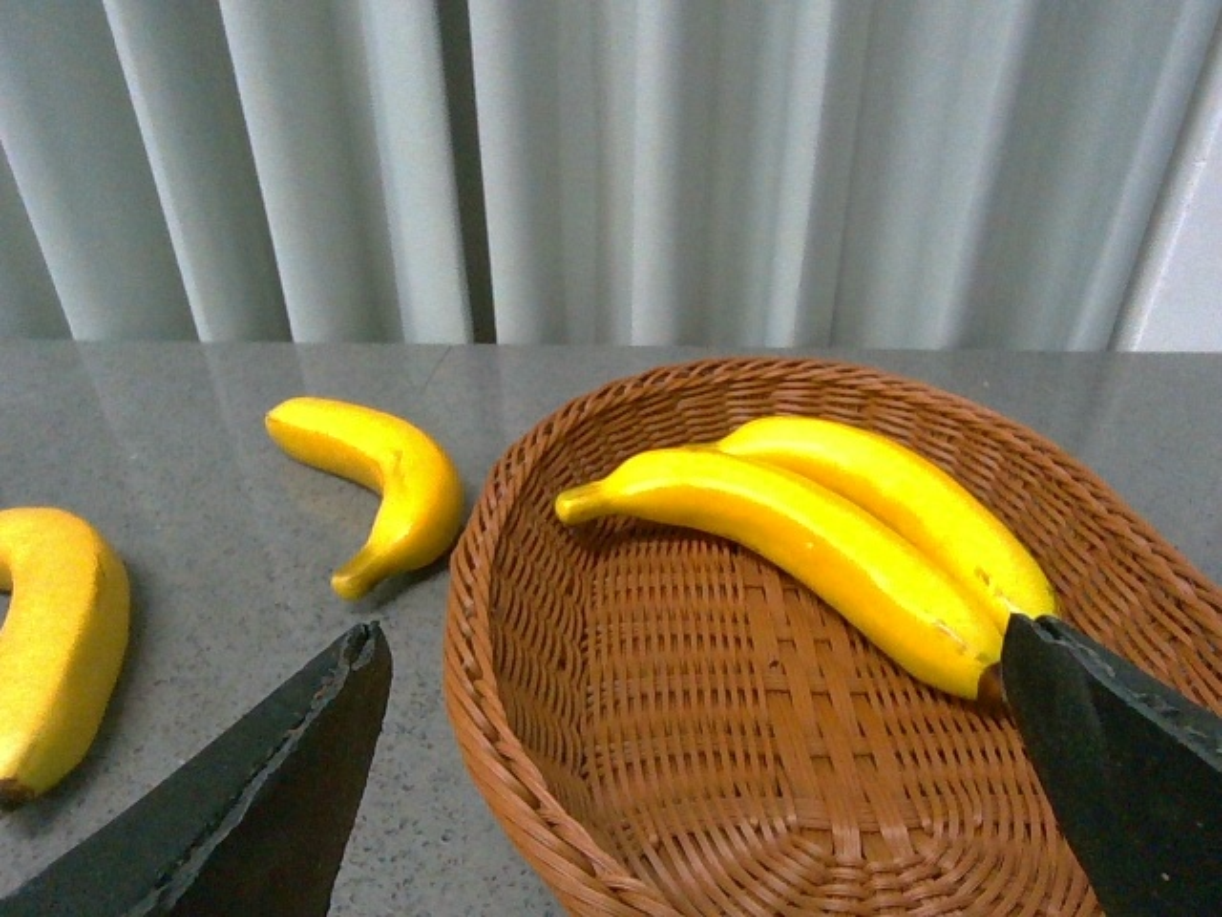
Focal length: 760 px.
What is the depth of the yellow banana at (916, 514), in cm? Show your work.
Real size ≈ 16.5 cm
Edges: (766, 417), (1054, 604)
Apparent size = √((1054 - 766)² + (604 - 417)²) = 343 px
Distance = focal length × real size / apparent size = 760 × 16.5 / 343 = 36.6 cm
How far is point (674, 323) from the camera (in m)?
0.64
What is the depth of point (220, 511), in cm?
41.7
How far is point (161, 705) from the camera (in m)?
0.30
